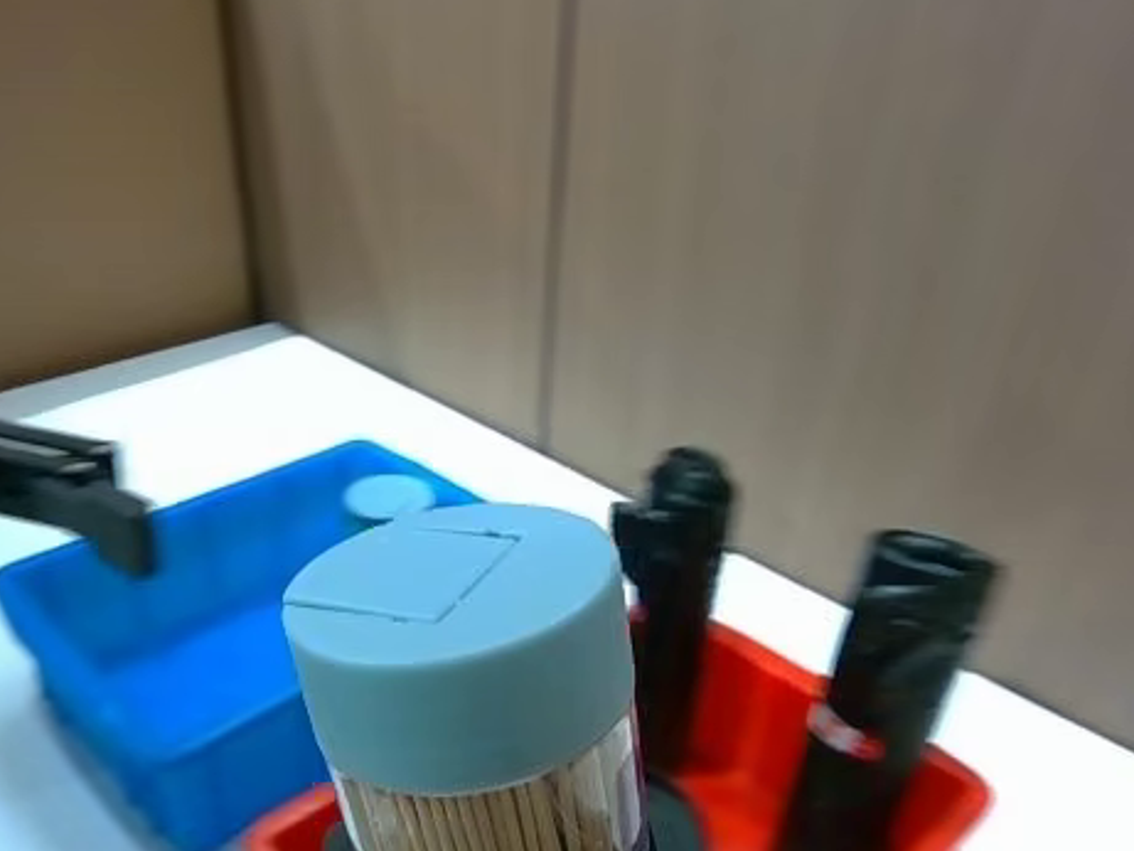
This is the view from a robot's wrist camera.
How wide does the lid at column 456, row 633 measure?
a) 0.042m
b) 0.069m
a
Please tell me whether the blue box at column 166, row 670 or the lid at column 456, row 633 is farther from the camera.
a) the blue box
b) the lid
a
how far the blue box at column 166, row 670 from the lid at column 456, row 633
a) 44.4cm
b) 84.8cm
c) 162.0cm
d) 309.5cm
a
